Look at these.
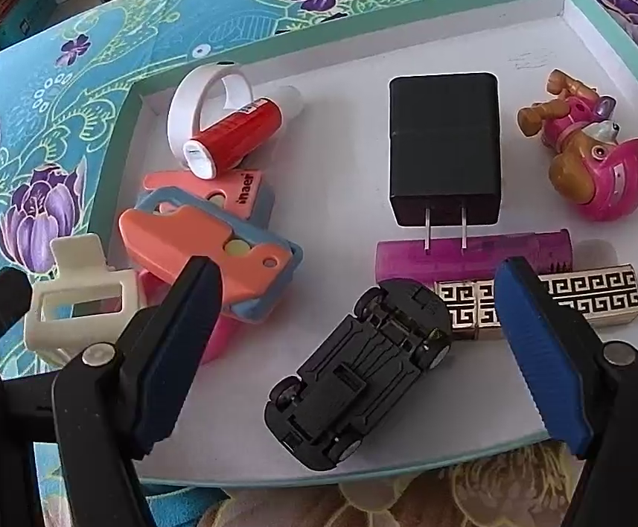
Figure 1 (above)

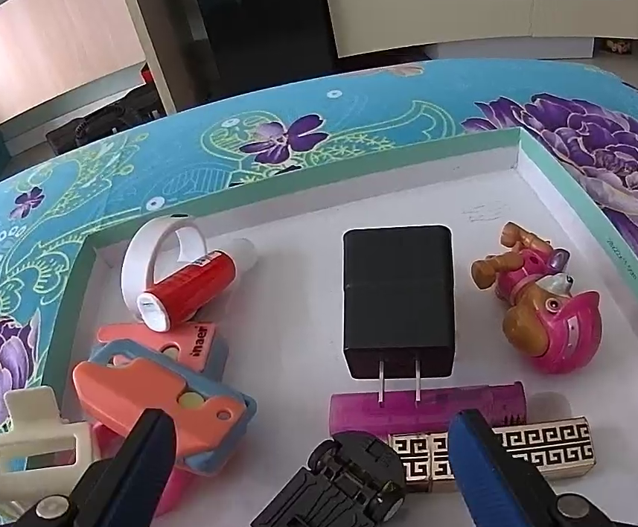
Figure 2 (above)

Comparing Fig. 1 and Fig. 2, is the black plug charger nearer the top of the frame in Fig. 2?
no

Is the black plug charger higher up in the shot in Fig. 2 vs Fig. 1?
no

